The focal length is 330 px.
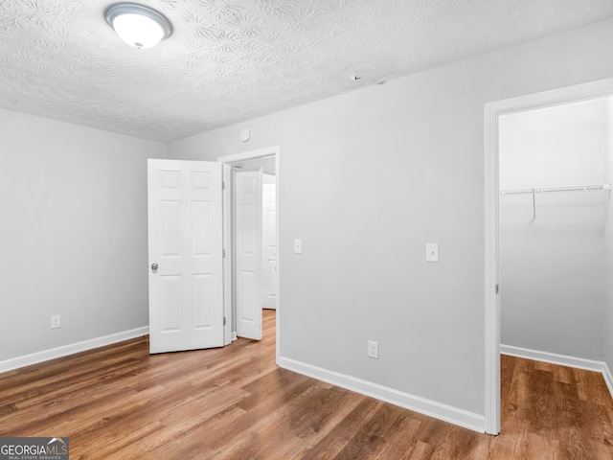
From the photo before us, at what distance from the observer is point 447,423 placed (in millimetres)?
2287

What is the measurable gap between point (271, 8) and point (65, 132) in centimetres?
310

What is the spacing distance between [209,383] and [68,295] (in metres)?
2.02

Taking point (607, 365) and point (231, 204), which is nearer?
point (607, 365)

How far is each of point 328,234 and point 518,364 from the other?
2314 millimetres

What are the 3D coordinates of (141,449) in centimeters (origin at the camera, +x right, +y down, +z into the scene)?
(-99, 132, 201)

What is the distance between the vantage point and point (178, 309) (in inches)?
146

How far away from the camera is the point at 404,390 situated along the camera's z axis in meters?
2.51

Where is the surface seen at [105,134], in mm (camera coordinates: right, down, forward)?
(-2371, -1126, 3939)

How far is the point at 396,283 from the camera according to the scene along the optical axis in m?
2.56

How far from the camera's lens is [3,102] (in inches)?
119

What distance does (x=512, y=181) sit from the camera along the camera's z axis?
3.54 meters

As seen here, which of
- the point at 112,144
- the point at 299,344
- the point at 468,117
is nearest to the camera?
the point at 468,117

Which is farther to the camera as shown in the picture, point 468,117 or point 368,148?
point 368,148

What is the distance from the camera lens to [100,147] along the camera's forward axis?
3.90 m

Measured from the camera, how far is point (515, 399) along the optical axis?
2.60 meters

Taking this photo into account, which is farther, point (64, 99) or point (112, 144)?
point (112, 144)

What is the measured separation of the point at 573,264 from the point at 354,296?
221cm

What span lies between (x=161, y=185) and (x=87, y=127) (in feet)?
3.71

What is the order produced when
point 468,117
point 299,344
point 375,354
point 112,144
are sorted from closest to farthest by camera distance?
1. point 468,117
2. point 375,354
3. point 299,344
4. point 112,144

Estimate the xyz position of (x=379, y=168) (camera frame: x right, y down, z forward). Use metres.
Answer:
(0.58, -0.49, 2.65)

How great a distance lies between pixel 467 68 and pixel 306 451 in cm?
267

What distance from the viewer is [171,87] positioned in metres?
2.71
